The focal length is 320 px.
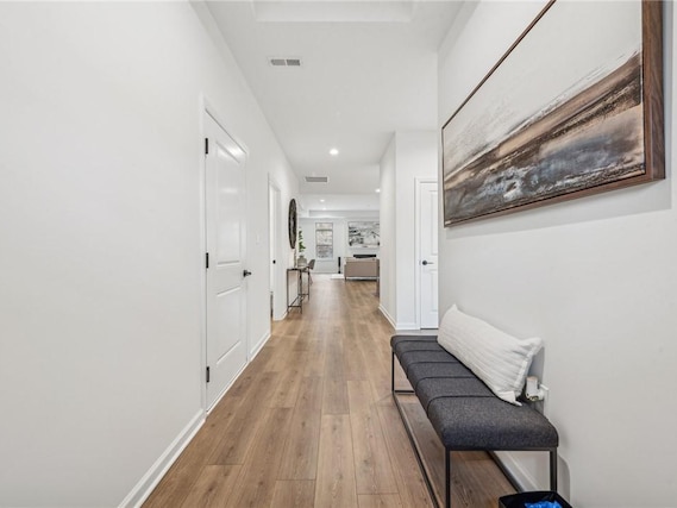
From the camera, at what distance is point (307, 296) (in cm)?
724

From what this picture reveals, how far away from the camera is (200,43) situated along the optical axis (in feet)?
6.56

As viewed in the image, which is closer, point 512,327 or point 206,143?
point 512,327

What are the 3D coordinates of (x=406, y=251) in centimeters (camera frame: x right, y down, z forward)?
(91, -3, 425)

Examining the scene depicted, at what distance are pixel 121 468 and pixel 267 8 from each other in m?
2.73

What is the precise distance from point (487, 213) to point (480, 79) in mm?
801

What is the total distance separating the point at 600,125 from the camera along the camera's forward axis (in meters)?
1.01

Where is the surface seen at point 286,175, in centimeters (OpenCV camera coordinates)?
(-90, -135, 542)

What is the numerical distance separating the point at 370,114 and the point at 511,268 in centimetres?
286

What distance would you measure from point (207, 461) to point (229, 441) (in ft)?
0.56

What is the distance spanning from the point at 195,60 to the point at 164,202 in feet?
3.28

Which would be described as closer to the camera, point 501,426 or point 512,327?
point 501,426

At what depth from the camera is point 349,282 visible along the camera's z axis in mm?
10510

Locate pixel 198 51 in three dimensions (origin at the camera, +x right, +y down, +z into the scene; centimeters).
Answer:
(-88, -127, 196)

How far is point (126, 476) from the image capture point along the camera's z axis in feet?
4.15

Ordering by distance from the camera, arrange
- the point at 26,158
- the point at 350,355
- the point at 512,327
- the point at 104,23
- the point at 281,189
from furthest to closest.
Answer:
1. the point at 281,189
2. the point at 350,355
3. the point at 512,327
4. the point at 104,23
5. the point at 26,158

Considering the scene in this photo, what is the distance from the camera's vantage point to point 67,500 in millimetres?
986

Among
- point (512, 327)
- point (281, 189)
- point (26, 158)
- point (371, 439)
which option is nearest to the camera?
point (26, 158)

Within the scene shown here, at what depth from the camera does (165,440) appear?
1.56 m

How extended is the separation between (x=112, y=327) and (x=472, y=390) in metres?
1.53

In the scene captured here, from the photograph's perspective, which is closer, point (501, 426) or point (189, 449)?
point (501, 426)

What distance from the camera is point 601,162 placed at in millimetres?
1004

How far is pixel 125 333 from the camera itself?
4.19ft
